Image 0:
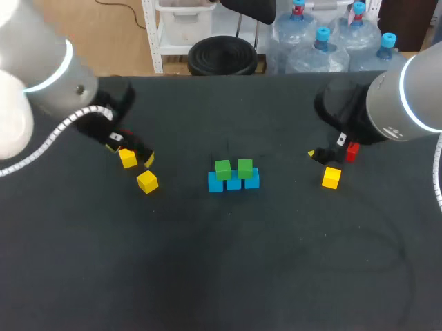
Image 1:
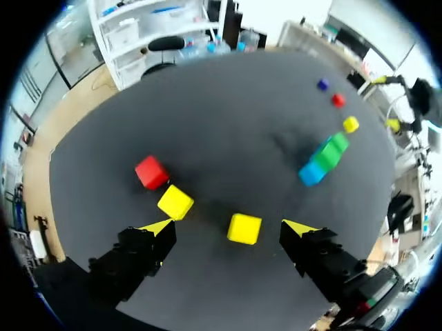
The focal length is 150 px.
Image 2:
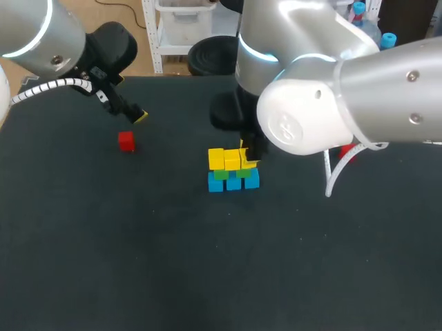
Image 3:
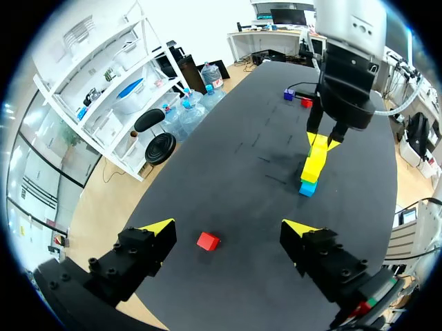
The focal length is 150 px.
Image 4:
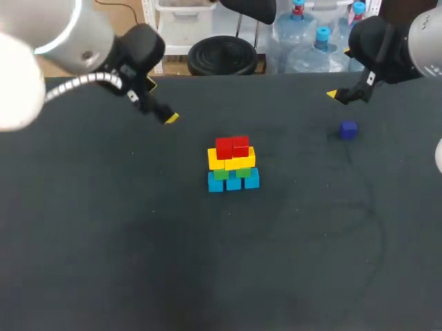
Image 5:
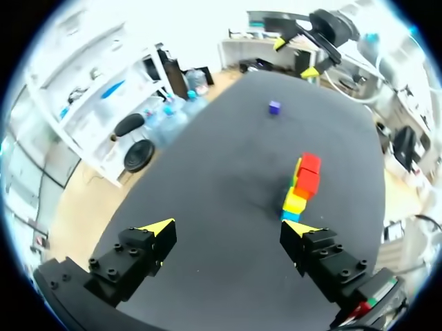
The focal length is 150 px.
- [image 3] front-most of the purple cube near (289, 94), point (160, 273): point (160, 273)
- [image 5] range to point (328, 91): 50.2 cm
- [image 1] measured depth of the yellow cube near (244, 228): 15.3 cm
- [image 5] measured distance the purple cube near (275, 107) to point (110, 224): 61.6 cm
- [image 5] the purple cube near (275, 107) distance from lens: 40.9 cm
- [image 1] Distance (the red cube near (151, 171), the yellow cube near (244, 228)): 13.1 cm
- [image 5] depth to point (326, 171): 30.4 cm
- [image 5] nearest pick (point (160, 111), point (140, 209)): point (140, 209)
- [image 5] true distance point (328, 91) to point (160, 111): 127.9 cm
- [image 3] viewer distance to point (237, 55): 222.8 cm
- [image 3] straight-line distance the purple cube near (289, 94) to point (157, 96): 128.5 cm
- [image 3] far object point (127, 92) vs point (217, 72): point (217, 72)
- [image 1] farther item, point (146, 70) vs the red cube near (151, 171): point (146, 70)
